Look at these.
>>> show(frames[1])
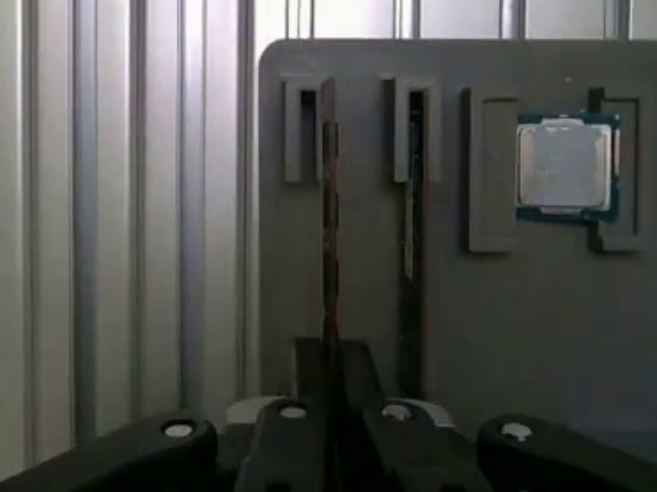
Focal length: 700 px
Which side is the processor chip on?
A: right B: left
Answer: A
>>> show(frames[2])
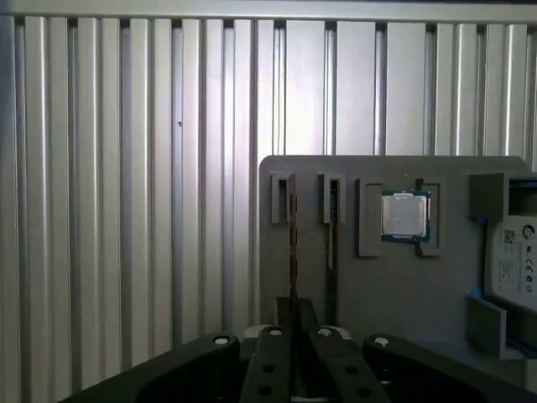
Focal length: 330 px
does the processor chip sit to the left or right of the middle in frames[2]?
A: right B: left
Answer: A
